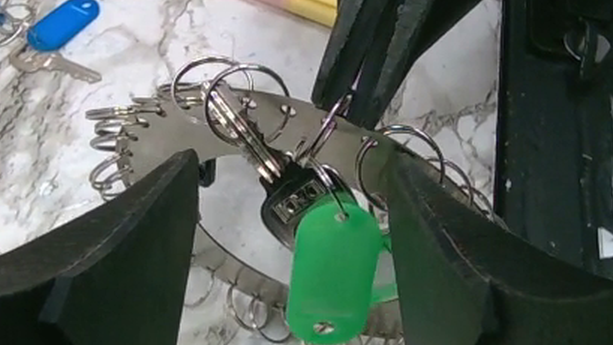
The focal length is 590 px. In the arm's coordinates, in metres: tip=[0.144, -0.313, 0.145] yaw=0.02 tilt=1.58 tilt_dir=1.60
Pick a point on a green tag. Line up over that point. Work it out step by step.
Green tag: at (337, 249)
Where the gripper would land: (289, 194)
Offset right in the image ≈ 0.013 m
Offset up in the image ≈ -0.012 m
Image right, in the arm's axes = (cos(yaw), sin(yaw)) = (cos(0.02), sin(0.02)) = (1.000, 0.020)
Image up, in the arm's axes = (-sin(yaw), cos(yaw)) = (-0.020, 1.000)
Move = offset right · image right + offset up · image up = 0.013 · (1.000, 0.020) + (-0.012) · (-0.020, 1.000) = (0.013, -0.012) m
New position = tip + move = (0.144, -0.313) + (0.013, -0.012) = (0.157, -0.325) m
Distance to move = √(0.013² + (-0.012)²) = 0.018 m
Already lined up (within 0.02 m)? 0.018 < 0.02, so yes
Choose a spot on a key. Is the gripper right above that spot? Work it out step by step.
Key: at (24, 59)
Where the gripper would land: (289, 194)
Offset right in the image ≈ -0.150 m
Offset up in the image ≈ 0.144 m
Image right, in the arm's axes = (cos(yaw), sin(yaw)) = (cos(0.02), sin(0.02)) = (1.000, 0.020)
Image up, in the arm's axes = (-sin(yaw), cos(yaw)) = (-0.020, 1.000)
Move = offset right · image right + offset up · image up = -0.150 · (1.000, 0.020) + 0.144 · (-0.020, 1.000) = (-0.153, 0.141) m
New position = tip + move = (0.144, -0.313) + (-0.153, 0.141) = (-0.009, -0.172) m
Distance to move = √((-0.153)² + 0.141²) = 0.208 m
Lined up (within 0.02 m)? 0.208 ≥ 0.02, so no
